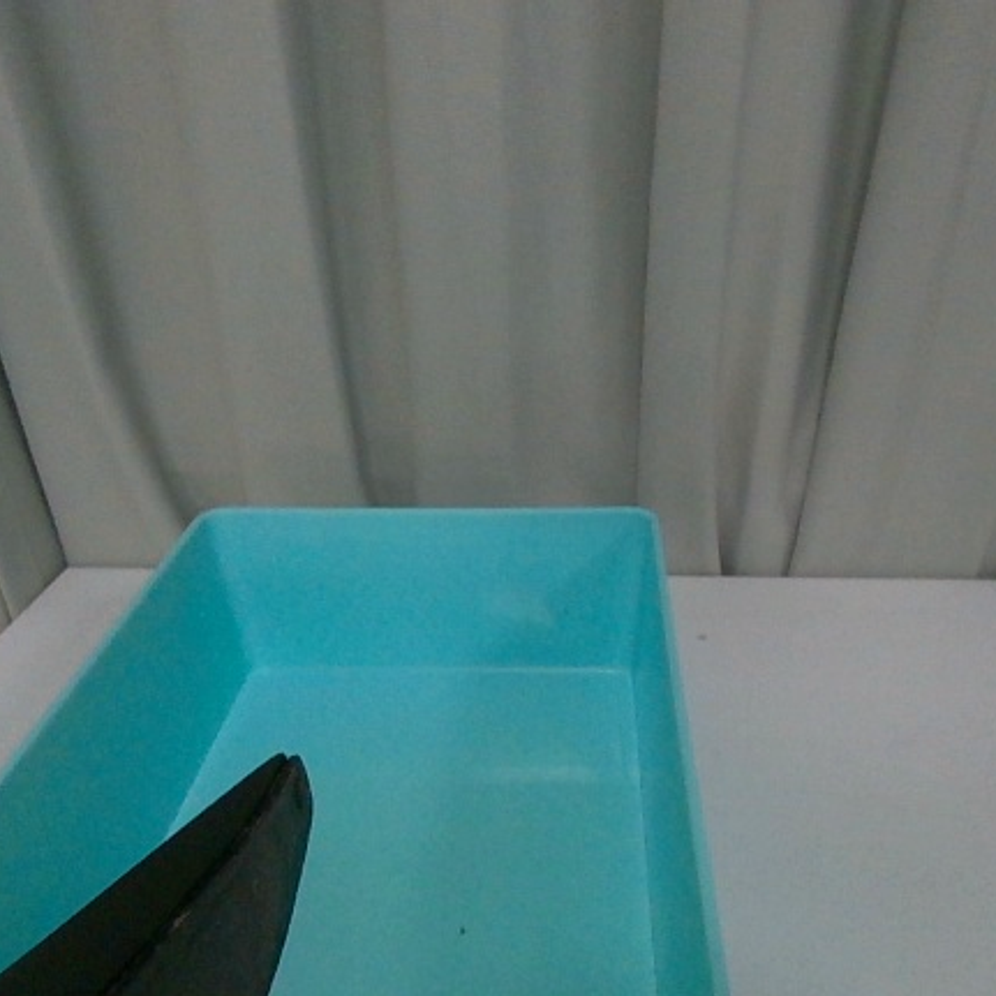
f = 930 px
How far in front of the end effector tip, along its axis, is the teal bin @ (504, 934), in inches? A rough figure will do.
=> 7 inches ahead.
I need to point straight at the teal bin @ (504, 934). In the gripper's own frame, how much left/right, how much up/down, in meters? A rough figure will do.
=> Shift 0.04 meters to the left and 0.25 meters down.
